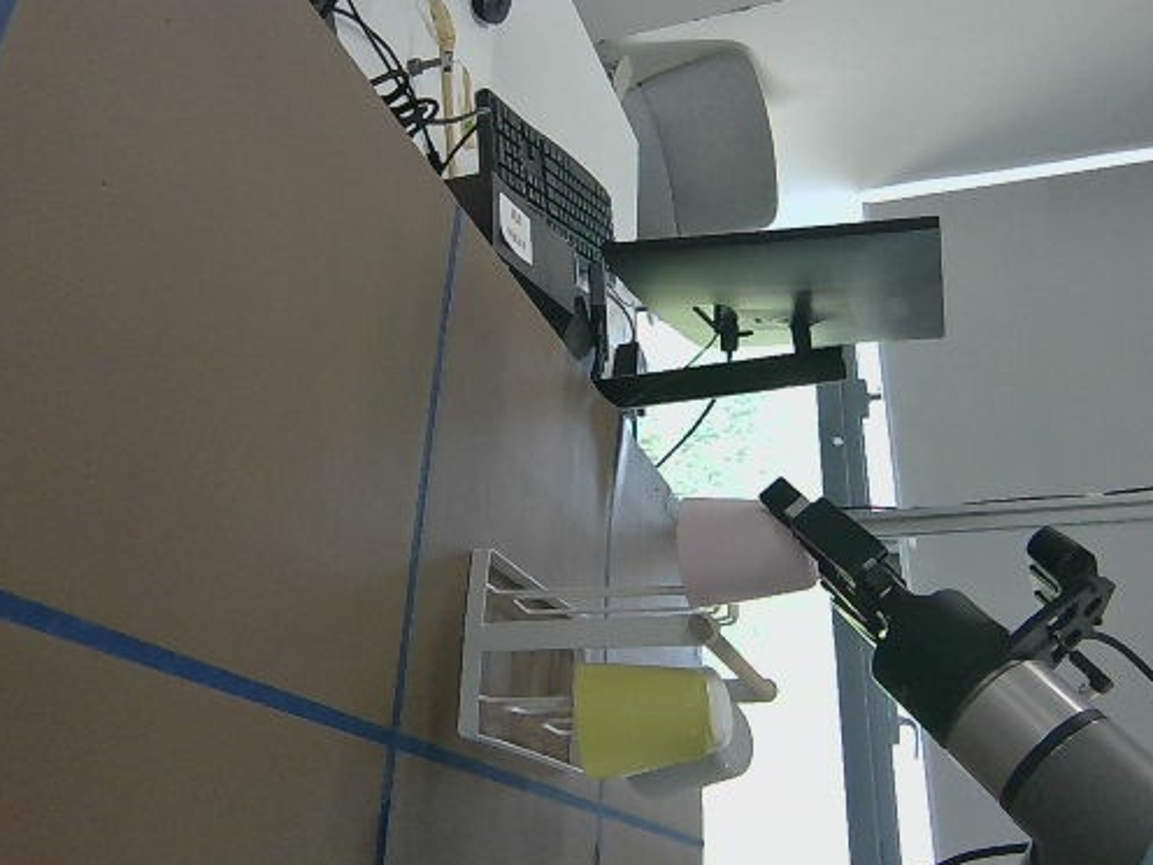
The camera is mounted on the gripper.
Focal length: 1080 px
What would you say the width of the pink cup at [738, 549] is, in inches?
3.3
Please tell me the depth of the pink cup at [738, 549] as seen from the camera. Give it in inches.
30.9
